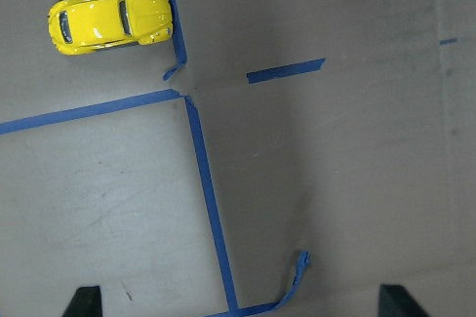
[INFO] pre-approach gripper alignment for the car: left 11.3 cm; up 11.9 cm
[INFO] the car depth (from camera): 37.6 cm
